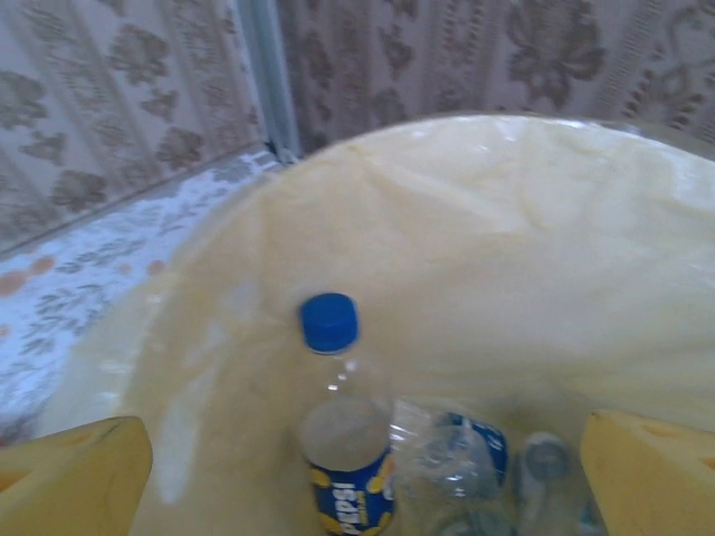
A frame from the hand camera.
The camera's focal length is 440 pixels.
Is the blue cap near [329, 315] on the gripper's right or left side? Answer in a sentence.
With the gripper as reference, the blue cap near [329, 315] sits to the left.
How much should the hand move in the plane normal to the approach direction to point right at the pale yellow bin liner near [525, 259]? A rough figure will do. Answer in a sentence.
The sideways and vertical offset from the gripper's axis to the pale yellow bin liner near [525, 259] is 9 centimeters to the right and 3 centimeters down.
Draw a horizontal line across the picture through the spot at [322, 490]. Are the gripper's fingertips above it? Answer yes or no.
Yes.
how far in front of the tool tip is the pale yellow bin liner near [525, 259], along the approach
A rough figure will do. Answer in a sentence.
Projected onto the approach axis, the distance from the fingertips to the pale yellow bin liner near [525, 259] comes to 16 centimeters.
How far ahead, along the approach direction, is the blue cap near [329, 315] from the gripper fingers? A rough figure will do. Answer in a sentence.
Only counting the approach direction, the blue cap near [329, 315] is forward of the fingertip plane by 12 centimeters.
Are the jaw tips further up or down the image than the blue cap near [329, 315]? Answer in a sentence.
In the image, the jaw tips appear further down.
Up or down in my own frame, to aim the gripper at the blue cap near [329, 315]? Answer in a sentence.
In the gripper's own frame, the vertical direction toward the blue cap near [329, 315] is down.
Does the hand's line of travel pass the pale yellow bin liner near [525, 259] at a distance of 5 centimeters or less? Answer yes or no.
No
